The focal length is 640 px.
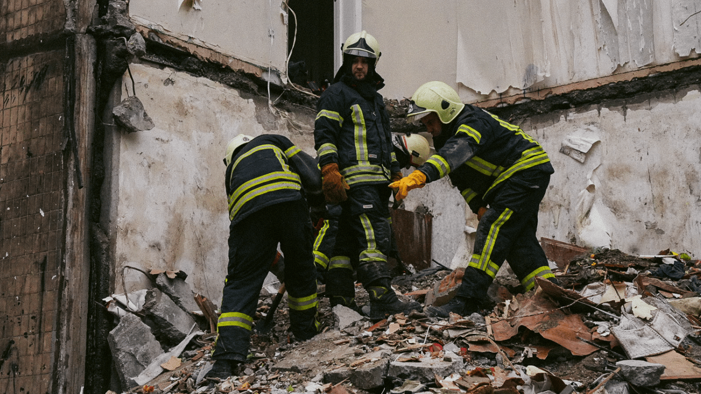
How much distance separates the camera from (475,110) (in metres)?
4.76

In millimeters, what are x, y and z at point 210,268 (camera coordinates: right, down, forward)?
(-1219, 617, 5578)

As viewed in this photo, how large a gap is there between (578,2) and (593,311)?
13.3 ft

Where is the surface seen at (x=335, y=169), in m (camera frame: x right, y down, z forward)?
(-0.10, -0.19, 4.42)

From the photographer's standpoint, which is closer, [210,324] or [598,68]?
[210,324]

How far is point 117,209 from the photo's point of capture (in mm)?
4922

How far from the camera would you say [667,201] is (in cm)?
629

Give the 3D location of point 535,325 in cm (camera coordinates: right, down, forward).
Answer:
(112, 78, 390)

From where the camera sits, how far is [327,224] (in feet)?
16.5

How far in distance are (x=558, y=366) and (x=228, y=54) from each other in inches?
158

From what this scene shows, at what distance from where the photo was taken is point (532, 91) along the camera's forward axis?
714 cm

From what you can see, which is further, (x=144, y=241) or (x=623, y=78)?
(x=623, y=78)

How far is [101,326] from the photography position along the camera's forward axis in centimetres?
477

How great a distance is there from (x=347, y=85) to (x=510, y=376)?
245 centimetres

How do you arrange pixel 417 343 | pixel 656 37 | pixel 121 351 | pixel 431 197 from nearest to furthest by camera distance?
1. pixel 417 343
2. pixel 121 351
3. pixel 656 37
4. pixel 431 197

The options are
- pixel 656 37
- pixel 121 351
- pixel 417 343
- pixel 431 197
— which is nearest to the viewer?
pixel 417 343

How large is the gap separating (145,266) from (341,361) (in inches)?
79.4

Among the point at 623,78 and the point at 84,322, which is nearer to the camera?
the point at 84,322

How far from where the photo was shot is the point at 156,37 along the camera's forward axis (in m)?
5.32

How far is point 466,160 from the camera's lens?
4.40 metres

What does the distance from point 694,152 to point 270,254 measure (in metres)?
4.39

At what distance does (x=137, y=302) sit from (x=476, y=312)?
2525 millimetres

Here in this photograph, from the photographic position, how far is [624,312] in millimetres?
4023
